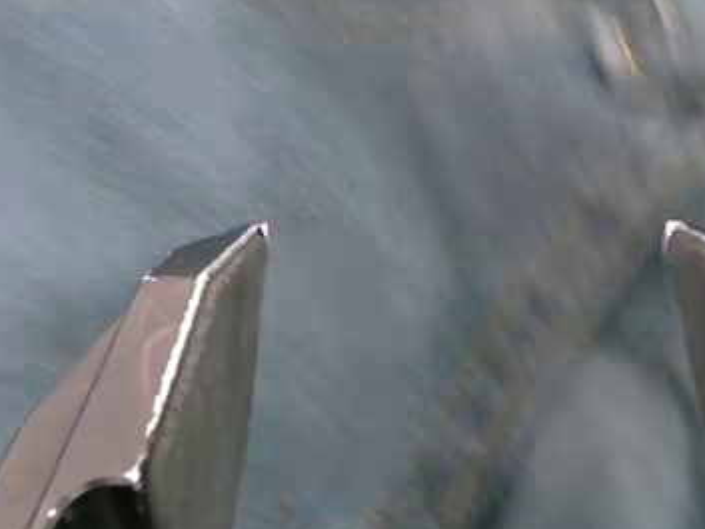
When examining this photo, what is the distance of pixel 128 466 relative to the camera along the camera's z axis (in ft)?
0.21

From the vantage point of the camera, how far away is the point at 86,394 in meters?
0.07

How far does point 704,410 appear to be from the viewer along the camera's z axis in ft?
0.32

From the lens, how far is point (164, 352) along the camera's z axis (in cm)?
7.3

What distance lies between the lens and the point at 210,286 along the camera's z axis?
0.08m

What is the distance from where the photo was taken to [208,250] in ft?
0.30

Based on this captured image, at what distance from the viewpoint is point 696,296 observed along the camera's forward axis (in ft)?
0.32

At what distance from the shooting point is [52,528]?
0.199 feet

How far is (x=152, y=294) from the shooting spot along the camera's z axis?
0.08 metres
